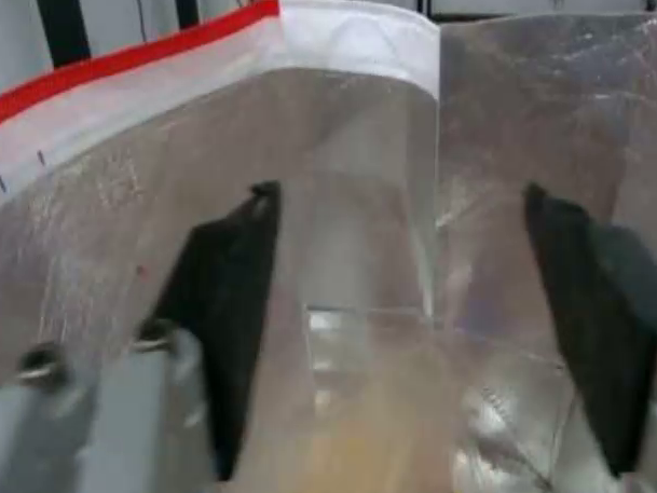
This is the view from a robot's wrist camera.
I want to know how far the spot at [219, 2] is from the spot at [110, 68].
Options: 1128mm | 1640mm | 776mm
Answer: 1640mm
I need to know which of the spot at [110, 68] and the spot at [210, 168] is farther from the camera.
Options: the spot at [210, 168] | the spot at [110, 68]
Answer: the spot at [210, 168]
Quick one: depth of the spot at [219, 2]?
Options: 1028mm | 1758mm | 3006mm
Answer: 1758mm
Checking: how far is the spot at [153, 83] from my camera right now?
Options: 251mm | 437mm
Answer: 251mm
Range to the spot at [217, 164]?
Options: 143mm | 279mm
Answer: 279mm
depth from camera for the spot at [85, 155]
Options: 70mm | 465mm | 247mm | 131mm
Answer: 247mm
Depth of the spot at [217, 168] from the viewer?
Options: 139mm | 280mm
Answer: 280mm
